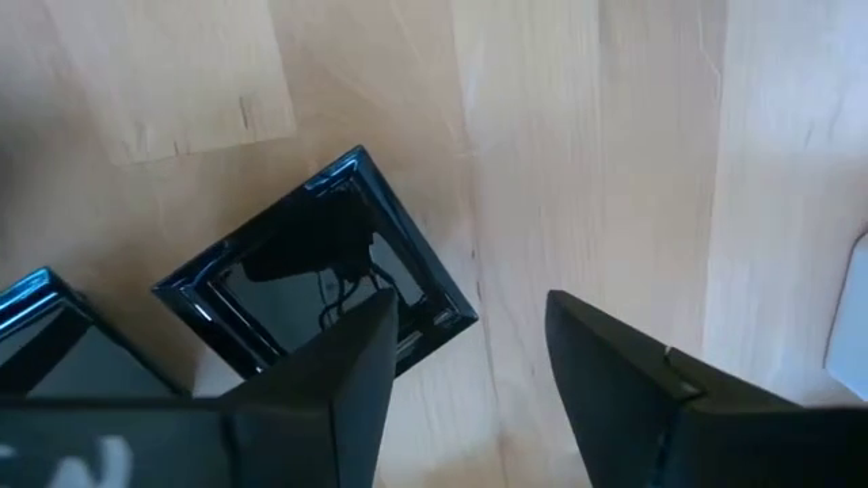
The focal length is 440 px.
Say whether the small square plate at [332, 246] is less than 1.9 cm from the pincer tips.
Nope
